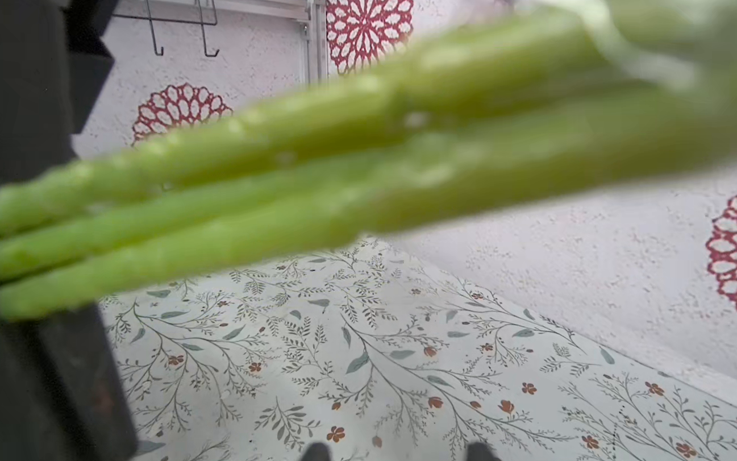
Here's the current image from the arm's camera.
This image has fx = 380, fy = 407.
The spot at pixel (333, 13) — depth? 71.2 cm
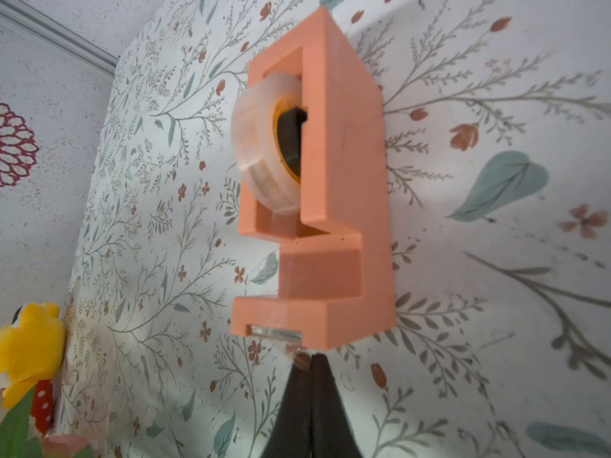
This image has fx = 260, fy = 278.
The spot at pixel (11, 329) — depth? 38.1 cm
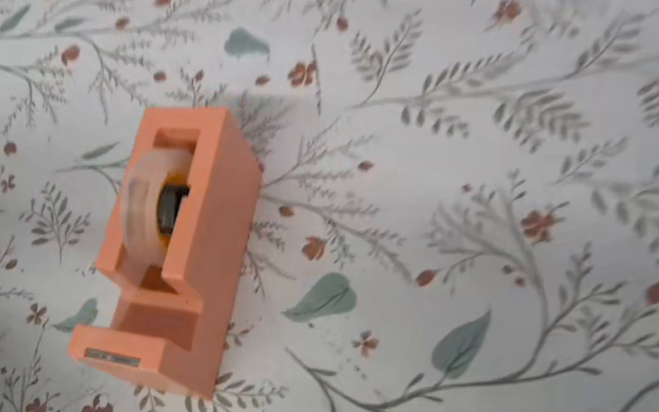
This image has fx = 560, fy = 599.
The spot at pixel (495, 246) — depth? 25.9 cm
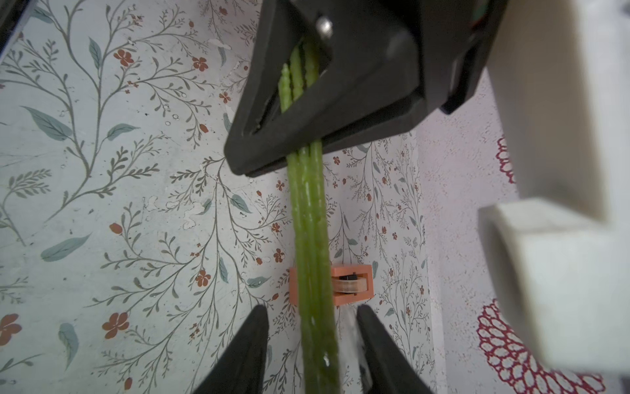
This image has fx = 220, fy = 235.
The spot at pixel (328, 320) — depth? 7.4 cm
